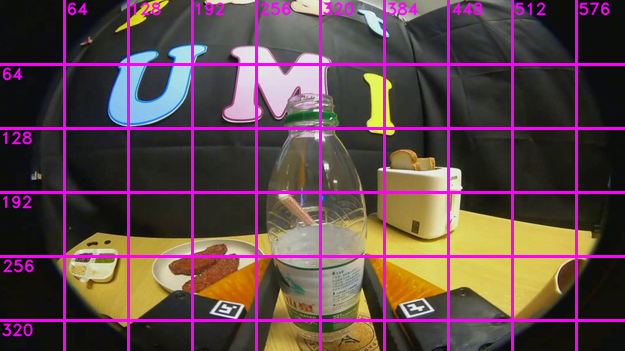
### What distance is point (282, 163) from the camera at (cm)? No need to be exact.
About 11 cm

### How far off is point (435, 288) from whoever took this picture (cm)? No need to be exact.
About 8 cm

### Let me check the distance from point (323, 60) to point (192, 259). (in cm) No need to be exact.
About 75 cm

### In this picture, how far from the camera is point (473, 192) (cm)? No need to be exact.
About 70 cm

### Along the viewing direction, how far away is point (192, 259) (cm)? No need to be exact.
About 29 cm

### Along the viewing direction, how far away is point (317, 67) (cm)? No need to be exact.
About 58 cm

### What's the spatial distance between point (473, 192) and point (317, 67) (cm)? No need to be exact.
About 90 cm

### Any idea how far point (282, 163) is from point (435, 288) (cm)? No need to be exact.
About 12 cm

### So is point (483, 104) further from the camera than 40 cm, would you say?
Yes

